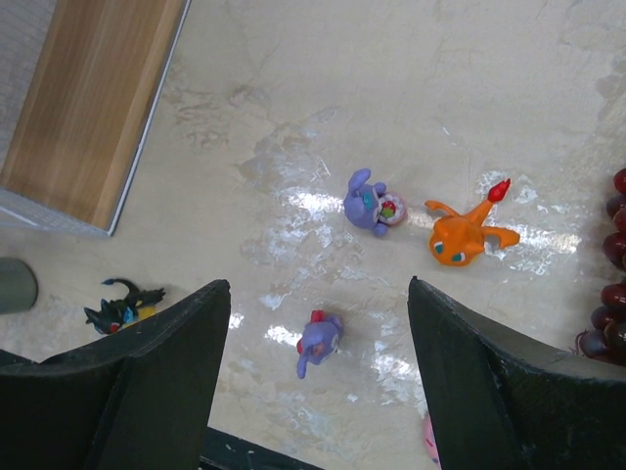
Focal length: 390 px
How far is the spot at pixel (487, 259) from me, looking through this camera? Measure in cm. 32.5 cm.
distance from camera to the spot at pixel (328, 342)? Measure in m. 0.306 m.
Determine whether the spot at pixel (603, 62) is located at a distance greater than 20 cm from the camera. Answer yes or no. Yes.
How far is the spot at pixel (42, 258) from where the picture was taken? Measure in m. 0.472 m.
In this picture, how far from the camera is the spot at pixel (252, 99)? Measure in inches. 15.9 in.
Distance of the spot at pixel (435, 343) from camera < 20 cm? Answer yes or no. Yes.
